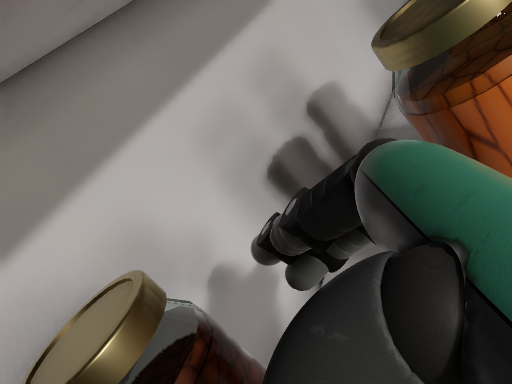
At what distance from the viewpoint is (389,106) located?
66.2cm

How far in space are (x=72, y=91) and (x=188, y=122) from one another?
0.324 ft

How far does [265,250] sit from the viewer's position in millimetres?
238

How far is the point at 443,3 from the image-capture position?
234 mm

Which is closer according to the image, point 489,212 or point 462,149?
point 489,212

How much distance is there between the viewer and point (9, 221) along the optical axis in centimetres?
27.7

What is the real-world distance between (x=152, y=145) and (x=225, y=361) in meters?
0.20

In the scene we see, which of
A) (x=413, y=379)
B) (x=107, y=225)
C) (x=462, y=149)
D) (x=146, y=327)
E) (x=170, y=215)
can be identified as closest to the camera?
(x=413, y=379)

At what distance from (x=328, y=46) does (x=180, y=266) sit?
1.286ft

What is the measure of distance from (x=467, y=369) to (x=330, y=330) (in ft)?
0.09

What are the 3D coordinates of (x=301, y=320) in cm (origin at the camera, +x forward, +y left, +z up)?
(10.8, -1.0, -2.9)

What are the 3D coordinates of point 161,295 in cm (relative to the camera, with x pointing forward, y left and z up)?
(21.9, 4.3, -4.7)

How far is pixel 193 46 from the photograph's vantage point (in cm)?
43.8

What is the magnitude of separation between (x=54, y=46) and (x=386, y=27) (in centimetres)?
21.3

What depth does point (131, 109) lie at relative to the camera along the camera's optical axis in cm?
36.5

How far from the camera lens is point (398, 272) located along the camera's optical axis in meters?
0.10

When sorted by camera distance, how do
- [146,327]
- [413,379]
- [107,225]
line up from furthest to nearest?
[107,225], [146,327], [413,379]

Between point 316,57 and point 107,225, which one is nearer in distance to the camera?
point 107,225

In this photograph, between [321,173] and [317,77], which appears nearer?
[321,173]

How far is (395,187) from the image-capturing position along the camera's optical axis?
0.12m

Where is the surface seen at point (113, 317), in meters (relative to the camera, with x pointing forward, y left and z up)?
(0.210, 0.062, -0.055)

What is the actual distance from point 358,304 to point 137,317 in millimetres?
126

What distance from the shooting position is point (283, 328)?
398 millimetres
